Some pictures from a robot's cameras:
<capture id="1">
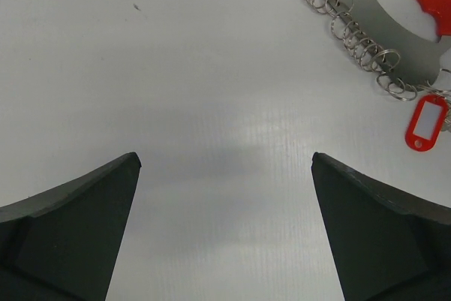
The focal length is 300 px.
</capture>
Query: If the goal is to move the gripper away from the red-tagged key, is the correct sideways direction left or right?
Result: left
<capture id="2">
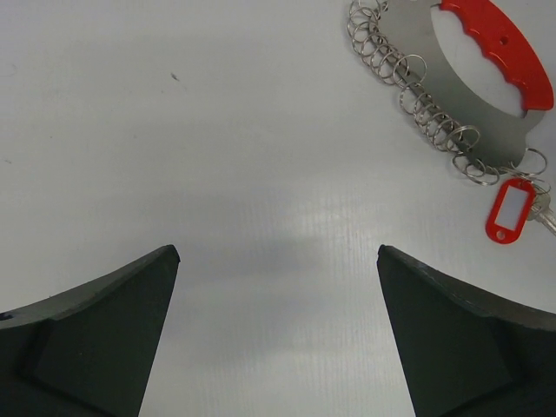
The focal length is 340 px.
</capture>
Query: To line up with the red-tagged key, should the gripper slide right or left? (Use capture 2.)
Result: right
